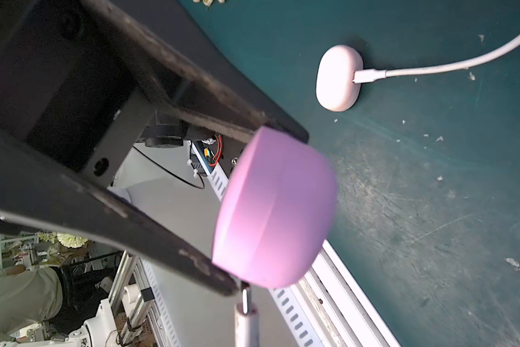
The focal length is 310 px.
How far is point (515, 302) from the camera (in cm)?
23.6
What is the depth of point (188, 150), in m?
0.580
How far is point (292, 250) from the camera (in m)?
0.074
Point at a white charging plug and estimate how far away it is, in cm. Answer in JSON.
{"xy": [247, 328], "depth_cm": 8.7}
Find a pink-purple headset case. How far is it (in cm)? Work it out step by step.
Location: (274, 214)
Edges: (247, 281), (305, 144)
Span in pixels = √((305 − 247)² + (281 − 144)²) = 149 px
Real span ≈ 3.5 cm
Depth = focal length × real span / span in pixels = 310 × 3.5 / 149 = 7.3 cm
